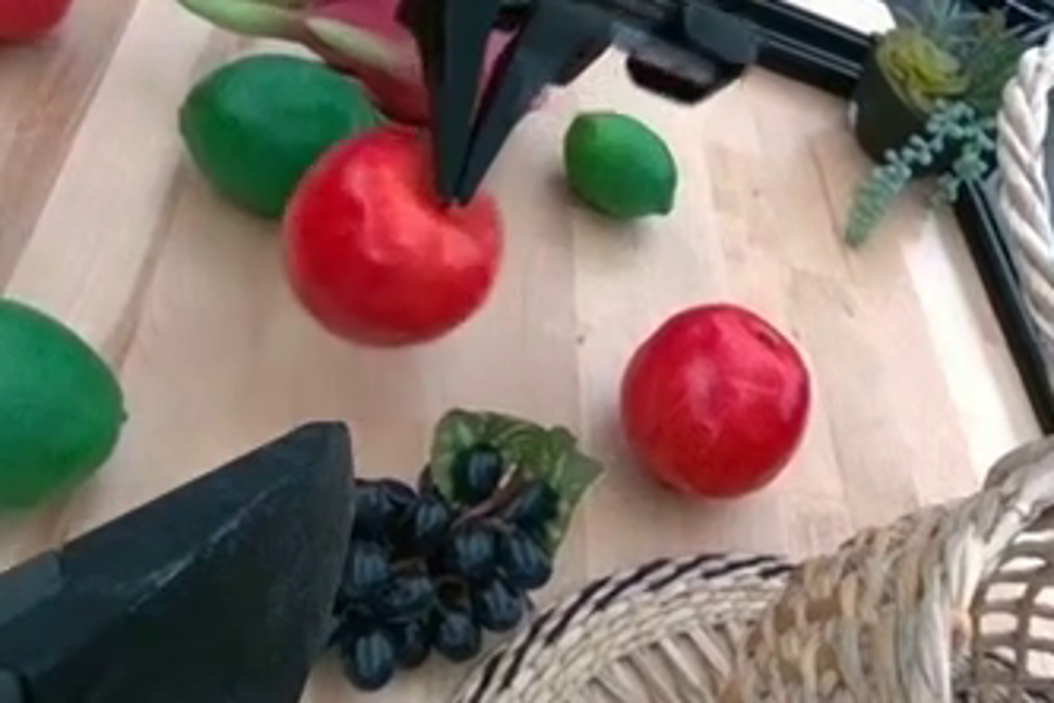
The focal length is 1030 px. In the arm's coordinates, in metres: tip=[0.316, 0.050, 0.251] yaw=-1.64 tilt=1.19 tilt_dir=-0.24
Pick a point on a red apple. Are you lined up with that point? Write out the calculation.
Red apple: at (384, 239)
Going straight down, the gripper lands: below the image
Error right in the image ≈ -0.027 m
Error up in the image ≈ 0.193 m
Image right, in the arm's axes = (cos(yaw), sin(yaw)) = (cos(-1.64), sin(-1.64)) = (-0.069, -0.998)
Image up, in the arm's axes = (-sin(yaw), cos(yaw)) = (0.998, -0.069)
Move = error right × image right + error up × image up = -0.027 × (-0.069, -0.998) + 0.193 × (0.998, -0.069) = (0.194, 0.014) m
New position = tip + move = (0.316, 0.050) + (0.194, 0.014) = (0.510, 0.064) m
Length of the move = √(0.194² + 0.014²) = 0.195 m
Lined up (within 0.02 m)? 0.195 ≥ 0.02, so no
